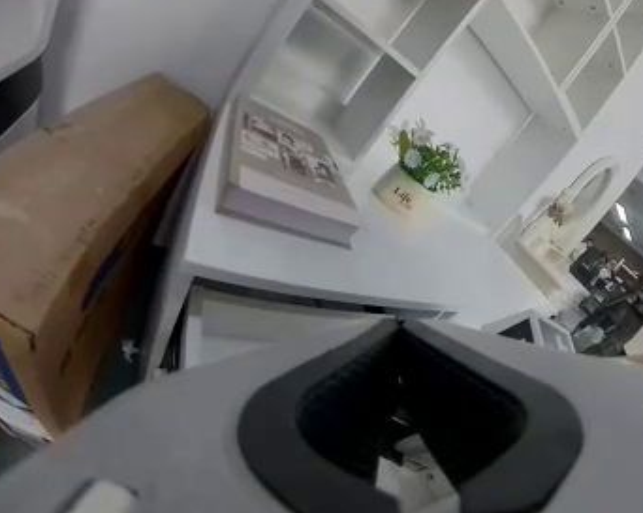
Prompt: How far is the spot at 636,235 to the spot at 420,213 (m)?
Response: 4.71 m

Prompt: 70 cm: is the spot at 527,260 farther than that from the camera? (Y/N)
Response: Y

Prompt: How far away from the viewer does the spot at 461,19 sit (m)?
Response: 0.39 m

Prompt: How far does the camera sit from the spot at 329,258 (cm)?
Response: 34 cm

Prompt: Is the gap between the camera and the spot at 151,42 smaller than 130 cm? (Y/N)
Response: Y

